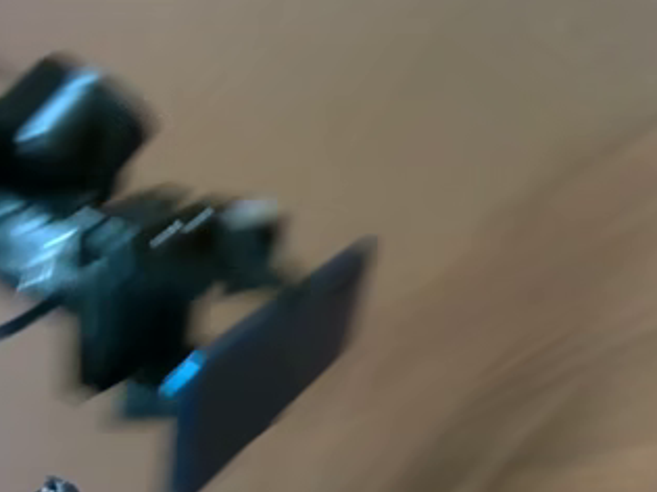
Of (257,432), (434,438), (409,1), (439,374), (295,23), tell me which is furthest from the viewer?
(295,23)

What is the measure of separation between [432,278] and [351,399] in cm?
18.1

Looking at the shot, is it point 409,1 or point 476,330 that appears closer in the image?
point 476,330

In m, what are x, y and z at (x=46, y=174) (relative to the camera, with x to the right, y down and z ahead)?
(-0.142, -0.036, 0.375)

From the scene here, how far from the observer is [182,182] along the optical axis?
1048 millimetres

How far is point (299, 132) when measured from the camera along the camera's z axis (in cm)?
85.9

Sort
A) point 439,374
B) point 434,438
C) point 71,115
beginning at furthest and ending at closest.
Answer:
point 439,374 → point 434,438 → point 71,115

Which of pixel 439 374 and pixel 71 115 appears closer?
pixel 71 115

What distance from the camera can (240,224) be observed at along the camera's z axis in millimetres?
349

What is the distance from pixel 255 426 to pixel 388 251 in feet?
1.988

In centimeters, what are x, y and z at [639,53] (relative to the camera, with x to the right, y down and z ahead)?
(27.8, -17.4, 57.7)

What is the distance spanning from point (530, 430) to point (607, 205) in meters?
0.239

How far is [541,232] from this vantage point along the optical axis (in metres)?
0.652

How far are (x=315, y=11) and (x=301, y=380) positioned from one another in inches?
19.25

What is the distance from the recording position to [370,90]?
0.759 m

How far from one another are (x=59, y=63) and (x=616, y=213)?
16.59 inches

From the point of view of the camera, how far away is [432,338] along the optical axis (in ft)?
2.270

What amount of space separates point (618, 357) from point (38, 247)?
33.3 cm

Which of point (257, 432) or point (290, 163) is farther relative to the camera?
point (290, 163)

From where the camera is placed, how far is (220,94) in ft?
2.911

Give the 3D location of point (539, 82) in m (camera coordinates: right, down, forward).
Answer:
(0.207, -0.161, 0.646)

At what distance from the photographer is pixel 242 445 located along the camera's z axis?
0.319 metres

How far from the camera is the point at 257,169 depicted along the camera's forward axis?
37.11 inches
